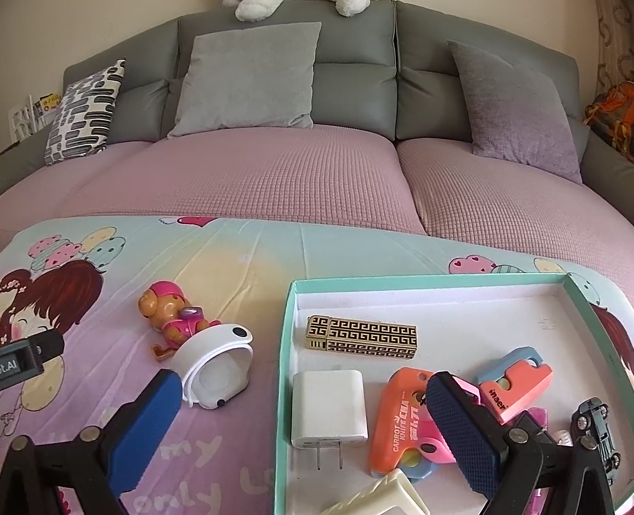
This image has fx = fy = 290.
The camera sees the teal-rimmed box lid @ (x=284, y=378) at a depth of 6.4 inches.
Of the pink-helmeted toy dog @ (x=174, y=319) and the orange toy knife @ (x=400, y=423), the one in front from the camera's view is the orange toy knife.
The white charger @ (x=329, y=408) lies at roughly 5.7 inches from the camera.
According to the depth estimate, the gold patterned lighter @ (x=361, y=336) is 7.7 inches from the camera.
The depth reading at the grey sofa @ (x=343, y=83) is 29.7 inches.
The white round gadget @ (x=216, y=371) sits 6.9 inches from the camera.
